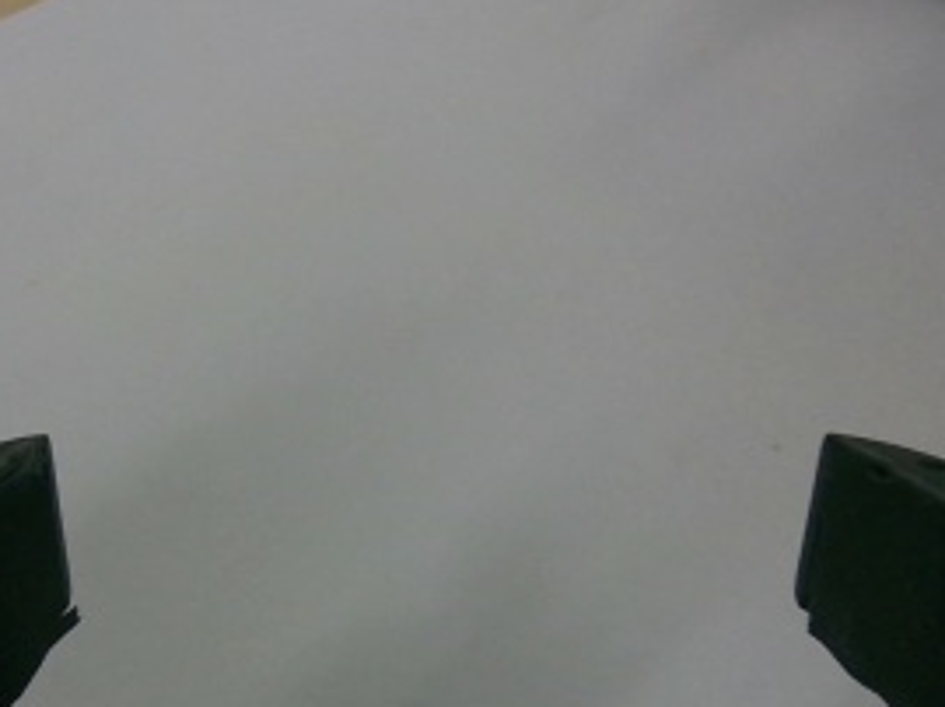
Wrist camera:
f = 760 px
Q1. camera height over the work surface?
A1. Around 17.4 cm

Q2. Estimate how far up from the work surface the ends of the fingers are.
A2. Around 7.5 cm

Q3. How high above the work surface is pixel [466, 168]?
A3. Around 0.0 cm

